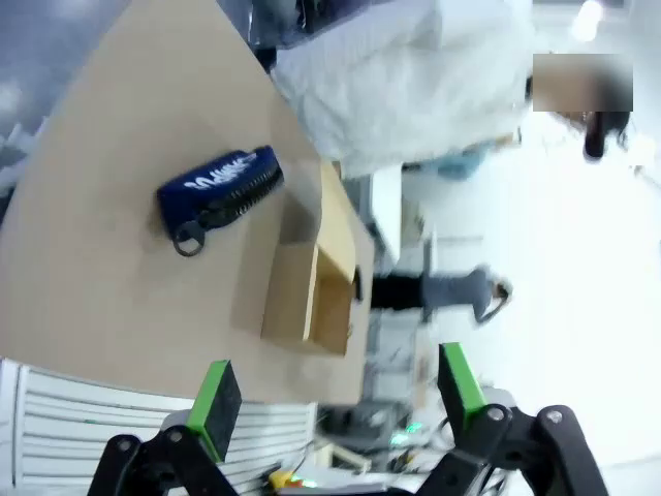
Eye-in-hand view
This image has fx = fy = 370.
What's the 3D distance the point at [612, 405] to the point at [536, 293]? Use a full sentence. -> The estimated distance from the point at [536, 293] to the point at [612, 405] is 1.68 meters.
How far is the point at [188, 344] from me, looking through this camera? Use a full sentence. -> The distance from the camera to the point at [188, 344] is 0.49 meters.
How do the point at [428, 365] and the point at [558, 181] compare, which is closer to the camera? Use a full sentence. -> From the camera's viewpoint, the closer of the point at [428, 365] and the point at [558, 181] is the point at [428, 365].
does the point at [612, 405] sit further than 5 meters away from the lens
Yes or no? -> no
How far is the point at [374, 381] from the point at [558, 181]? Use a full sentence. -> The point at [374, 381] and the point at [558, 181] sit about 3.50 meters from each other.
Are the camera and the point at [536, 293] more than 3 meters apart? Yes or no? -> yes
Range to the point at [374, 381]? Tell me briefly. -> The scene depth at the point at [374, 381] is 3.99 meters.
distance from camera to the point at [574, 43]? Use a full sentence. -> From the viewpoint of this photo, the point at [574, 43] is 4.04 meters away.
